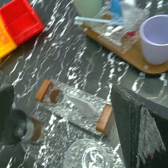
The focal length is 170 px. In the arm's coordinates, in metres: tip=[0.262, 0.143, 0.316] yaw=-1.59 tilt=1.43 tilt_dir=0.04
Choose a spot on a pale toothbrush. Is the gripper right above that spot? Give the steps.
Pale toothbrush: at (92, 21)
Spot straight below the gripper: (104, 130)
Gap right in the picture ≈ 0.008 m, ignoring height (the point only appears left of the landing spot because of the viewpoint)
Gap up in the picture ≈ 0.251 m
Picture right, in the arm's axes = (cos(yaw), sin(yaw)) = (cos(-1.59), sin(-1.59)) = (-0.019, -1.000)
Picture up, in the arm's axes = (-sin(yaw), cos(yaw)) = (1.000, -0.019)
Move = gap right * picture right + gap up * picture up = 0.008 * (-0.019, -1.000) + 0.251 * (1.000, -0.019) = (0.251, -0.013) m
Goal = tip + move = (0.262, 0.143) + (0.251, -0.013) = (0.513, 0.130) m
Distance to move = sqrt(0.251^2 + (-0.013)^2) = 0.251 m
Lined up (within 0.02 m)? 0.251 >= 0.02, so no
